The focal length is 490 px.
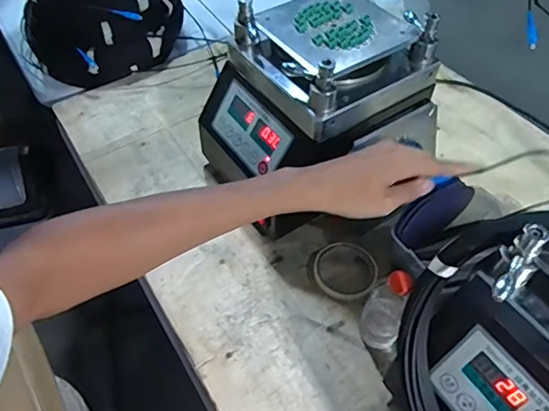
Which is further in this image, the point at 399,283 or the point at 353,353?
the point at 353,353

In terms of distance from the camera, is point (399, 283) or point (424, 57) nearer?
point (399, 283)

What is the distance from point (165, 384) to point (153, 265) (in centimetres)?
97.0

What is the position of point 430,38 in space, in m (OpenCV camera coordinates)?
(0.205, -0.221, 0.644)

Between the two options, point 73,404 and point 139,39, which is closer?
point 139,39

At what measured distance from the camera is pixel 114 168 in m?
0.867

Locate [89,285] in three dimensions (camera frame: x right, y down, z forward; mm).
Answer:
(-158, 68, 420)

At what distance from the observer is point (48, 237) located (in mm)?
403

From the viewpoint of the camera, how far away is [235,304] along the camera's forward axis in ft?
2.310

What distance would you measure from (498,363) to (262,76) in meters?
0.435

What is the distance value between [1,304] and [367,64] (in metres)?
0.486

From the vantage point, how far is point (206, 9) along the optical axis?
119.4 centimetres

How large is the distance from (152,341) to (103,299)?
19.5 cm

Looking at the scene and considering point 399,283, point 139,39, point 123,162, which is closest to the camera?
point 399,283

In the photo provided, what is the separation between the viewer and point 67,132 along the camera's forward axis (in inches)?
36.02

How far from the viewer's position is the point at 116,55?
0.960m

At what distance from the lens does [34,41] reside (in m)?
1.005

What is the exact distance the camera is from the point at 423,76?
26.58 inches

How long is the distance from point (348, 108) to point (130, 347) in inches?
39.49

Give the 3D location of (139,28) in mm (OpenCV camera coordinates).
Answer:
(-271, -357, 952)

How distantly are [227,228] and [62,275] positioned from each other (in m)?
0.149

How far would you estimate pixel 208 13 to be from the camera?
1208mm

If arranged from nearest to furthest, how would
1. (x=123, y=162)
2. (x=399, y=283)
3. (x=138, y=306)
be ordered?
(x=399, y=283) → (x=123, y=162) → (x=138, y=306)
